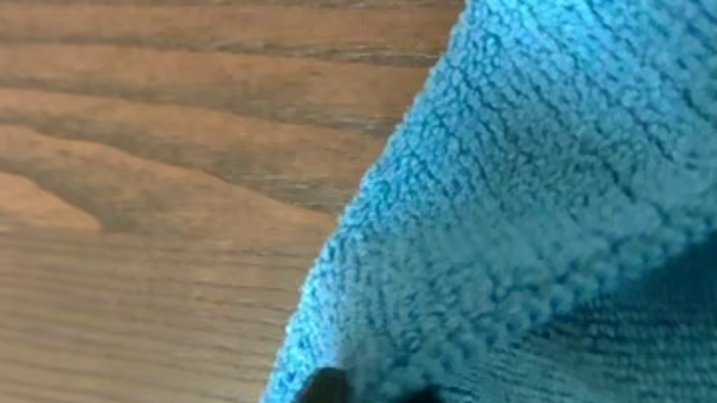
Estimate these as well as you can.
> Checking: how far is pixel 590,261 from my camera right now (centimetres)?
The camera is 9.3 centimetres from pixel 590,261.
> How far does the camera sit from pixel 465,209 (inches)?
It's 4.0 inches away.
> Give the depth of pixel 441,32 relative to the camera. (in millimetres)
The camera is 130 millimetres from pixel 441,32.
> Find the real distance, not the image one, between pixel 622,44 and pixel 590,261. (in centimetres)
3.6 centimetres
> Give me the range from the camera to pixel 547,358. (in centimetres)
About 10.9 centimetres from the camera.
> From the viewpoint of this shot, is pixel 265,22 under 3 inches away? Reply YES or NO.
NO
